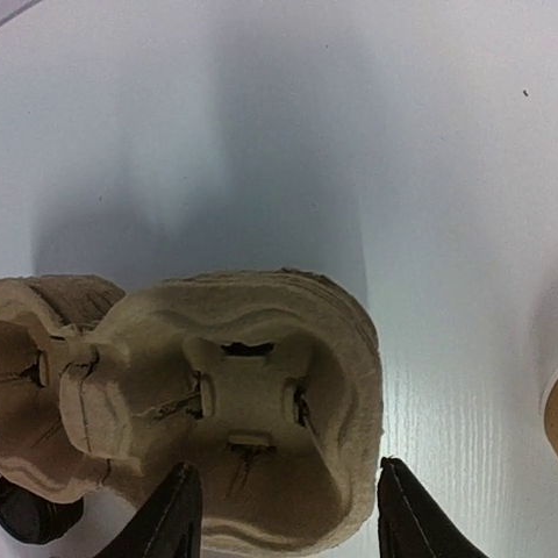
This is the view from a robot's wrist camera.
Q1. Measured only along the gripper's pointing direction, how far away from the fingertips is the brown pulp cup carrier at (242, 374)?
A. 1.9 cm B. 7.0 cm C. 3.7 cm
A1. B

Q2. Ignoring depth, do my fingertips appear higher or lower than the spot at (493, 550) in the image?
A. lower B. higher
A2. B

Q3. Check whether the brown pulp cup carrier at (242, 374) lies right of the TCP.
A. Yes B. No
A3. B

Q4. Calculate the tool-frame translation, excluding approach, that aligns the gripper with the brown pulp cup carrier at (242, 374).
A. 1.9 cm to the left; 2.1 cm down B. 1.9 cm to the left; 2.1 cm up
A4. A

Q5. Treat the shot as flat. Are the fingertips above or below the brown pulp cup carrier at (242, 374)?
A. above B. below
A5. B

